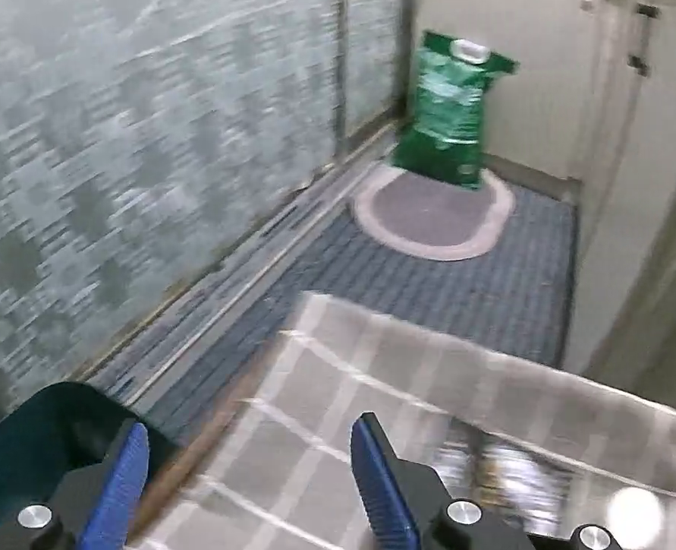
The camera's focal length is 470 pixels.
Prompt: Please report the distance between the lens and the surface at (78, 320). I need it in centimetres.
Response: That's 53.2 centimetres.

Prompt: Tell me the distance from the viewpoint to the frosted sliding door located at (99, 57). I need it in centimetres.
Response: Looks like 42.3 centimetres.

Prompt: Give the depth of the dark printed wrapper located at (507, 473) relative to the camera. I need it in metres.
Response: It's about 0.174 metres away.

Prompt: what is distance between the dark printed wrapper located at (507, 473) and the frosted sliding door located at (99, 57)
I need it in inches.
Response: Around 20.6 inches, point to point.

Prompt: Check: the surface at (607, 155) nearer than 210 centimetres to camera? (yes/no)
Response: Yes.

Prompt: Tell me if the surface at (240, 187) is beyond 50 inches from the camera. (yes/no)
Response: No.

